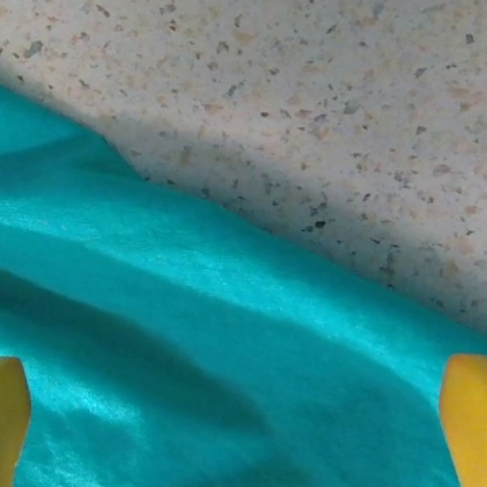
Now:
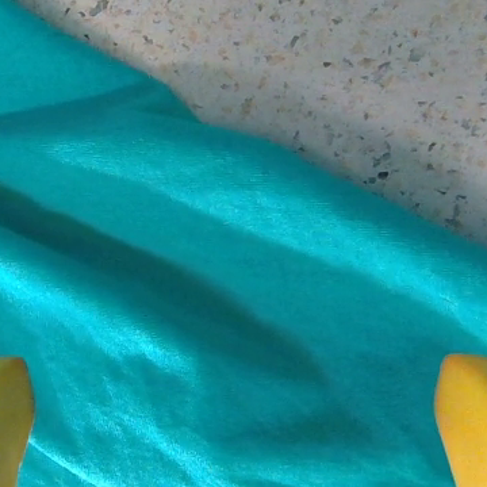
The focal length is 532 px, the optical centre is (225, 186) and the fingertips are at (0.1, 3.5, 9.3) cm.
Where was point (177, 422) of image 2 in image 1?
[120, 478]
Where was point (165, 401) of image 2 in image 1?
[108, 456]
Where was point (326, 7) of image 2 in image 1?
[263, 58]
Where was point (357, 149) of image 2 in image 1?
[295, 198]
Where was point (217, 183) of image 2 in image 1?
[156, 242]
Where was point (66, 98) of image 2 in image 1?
out of view
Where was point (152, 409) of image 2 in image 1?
[94, 465]
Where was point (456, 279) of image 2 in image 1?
[389, 334]
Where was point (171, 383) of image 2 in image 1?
[114, 438]
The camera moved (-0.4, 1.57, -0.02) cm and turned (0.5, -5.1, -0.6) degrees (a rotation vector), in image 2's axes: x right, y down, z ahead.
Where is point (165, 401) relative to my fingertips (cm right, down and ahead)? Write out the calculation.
Match in image 1: (108, 456)
Lens distortion: small
Corrected for the turn = (108, 456) rotated by (-0.5, 5.1, 0.6) degrees = (154, 457)
Parallax in y = 457 - 401 = 56 px
Pixels from centre = 457 - 186 = 271 px
Depth = (focal length * move down - pixels from centre * move ahead) / parallax = (532 * 1.57 - 271 * (-0.02)) / 56 = (835.24 - (-5.42)) / 56 = 840.66 / 56 = 15.0 cm
Right of the camera = (x - centre x) * depth / focal length = (165 - 225) * 15.0 / 532 = -1.7 cm
Down from the camera = (y - centre y) * depth / focal length = (401 - 186) * 15.0 / 532 = 6.1 cm
From the fingertips = (right, down, depth) - fingertips = (-1.7, 6.1, 15.0) - (0.1, 3.5, 9.3) = (-1.8, 2.6, 5.7) cm
Would closing now pinch that exact spot? no
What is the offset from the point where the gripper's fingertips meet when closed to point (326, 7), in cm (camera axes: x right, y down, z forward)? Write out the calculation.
Match in image 1: (263, 58)
Lens distortion: small
Corrected for the turn = (263, 58) rotated by (-0.5, 5.1, 0.6) degrees = (312, 62)
Parallax in y = 62 - 7 = 55 px
Pixels from centre = 62 - 186 = -124 px
Depth = (focal length * move down - pixels from centre * move ahead) / parallax = (532 * 1.57 - (-124) * (-0.02)) / 55 = (835.24 - 2.48) / 55 = 832.76 / 55 = 15.1 cm
Right of the camera = (x - centre x) * depth / focal length = (326 - 225) * 15.1 / 532 = 2.9 cm
Down from the camera = (y - centre y) * depth / focal length = (7 - 186) * 15.1 / 532 = -5.1 cm
From the fingertips = (right, down, depth) - fingertips = (2.9, -5.1, 15.1) - (0.1, 3.5, 9.3) = (2.8, -8.6, 5.8) cm
Would closing now pinch that exact spot? no
